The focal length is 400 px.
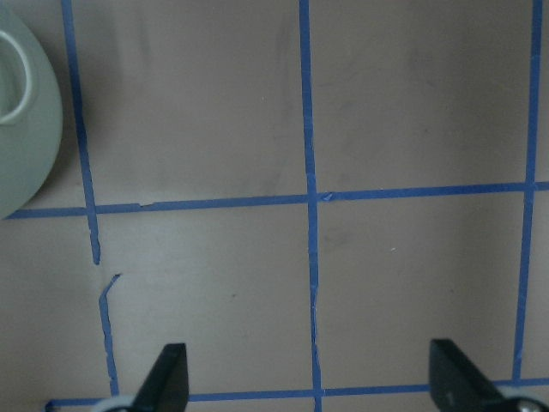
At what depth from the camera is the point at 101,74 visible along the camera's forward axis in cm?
41.2

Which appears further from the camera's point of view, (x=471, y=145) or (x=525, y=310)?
(x=525, y=310)

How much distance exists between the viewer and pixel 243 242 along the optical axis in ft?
1.461

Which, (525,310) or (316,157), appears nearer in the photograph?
(316,157)

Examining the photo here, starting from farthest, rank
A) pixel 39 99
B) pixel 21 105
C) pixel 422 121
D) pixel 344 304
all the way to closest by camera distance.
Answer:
1. pixel 344 304
2. pixel 422 121
3. pixel 39 99
4. pixel 21 105

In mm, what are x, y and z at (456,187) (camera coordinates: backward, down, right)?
(-432, -22, 197)

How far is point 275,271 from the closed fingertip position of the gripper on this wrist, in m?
0.292

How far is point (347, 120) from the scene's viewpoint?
1.376 feet

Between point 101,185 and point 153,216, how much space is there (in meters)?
0.065

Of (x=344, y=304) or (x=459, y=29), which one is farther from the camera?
(x=344, y=304)

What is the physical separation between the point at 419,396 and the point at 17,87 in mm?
549

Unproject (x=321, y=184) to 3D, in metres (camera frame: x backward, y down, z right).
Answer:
(-0.433, -0.025, 0.050)

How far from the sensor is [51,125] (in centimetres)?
39.2

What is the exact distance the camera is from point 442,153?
0.425m

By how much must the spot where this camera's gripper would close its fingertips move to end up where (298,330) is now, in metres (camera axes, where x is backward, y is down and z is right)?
(-0.304, 0.086, 0.014)

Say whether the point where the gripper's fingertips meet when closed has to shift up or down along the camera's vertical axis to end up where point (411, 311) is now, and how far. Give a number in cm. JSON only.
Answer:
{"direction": "down", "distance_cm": 6.2}

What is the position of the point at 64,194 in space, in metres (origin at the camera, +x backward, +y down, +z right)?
(-0.436, -0.014, -0.231)

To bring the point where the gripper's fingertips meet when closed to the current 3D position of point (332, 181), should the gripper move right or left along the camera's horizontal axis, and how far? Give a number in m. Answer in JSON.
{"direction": "right", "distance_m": 0.049}

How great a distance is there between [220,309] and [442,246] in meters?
0.261

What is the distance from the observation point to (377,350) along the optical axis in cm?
46.9

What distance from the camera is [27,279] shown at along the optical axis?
45.4cm

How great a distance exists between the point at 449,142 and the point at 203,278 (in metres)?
0.307

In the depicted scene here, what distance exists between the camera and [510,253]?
17.59 inches

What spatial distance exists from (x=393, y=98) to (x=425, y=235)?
0.506 ft

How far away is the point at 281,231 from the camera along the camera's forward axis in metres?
0.443

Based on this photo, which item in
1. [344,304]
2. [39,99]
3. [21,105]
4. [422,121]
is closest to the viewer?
[21,105]

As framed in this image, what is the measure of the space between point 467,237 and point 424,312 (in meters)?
0.098
